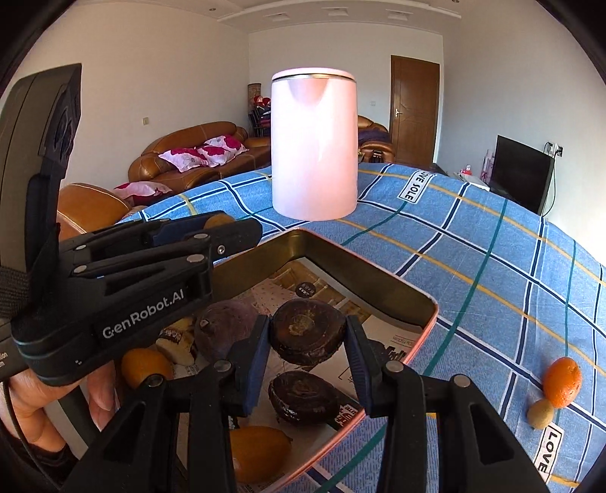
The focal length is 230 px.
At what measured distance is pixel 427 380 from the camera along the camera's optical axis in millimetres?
68

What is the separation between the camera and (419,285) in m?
0.214

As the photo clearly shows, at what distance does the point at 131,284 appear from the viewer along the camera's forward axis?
0.067 metres

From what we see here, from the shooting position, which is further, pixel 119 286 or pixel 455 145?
pixel 455 145

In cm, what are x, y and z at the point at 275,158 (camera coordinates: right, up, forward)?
(-4.3, 14.8, 31.0)

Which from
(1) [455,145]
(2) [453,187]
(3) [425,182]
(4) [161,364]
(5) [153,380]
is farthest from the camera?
(1) [455,145]

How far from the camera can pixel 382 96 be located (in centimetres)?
310.0

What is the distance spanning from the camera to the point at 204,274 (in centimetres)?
8.0

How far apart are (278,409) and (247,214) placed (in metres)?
0.296

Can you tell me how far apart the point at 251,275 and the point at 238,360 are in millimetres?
134

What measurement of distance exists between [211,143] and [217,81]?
142.8 cm

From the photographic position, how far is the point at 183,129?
2394 millimetres

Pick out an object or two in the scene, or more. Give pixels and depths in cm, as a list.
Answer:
- pink kettle (314,144): 27.0 cm
- metal tray (379,280): 17.2 cm
- dark brown fruit (308,330): 10.4 cm

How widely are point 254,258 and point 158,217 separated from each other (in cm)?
21.8

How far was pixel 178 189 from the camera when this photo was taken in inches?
63.00

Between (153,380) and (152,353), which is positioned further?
(152,353)

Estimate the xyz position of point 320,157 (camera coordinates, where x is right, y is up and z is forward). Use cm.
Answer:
(2.0, 13.4, 28.2)

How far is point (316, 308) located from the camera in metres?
0.113
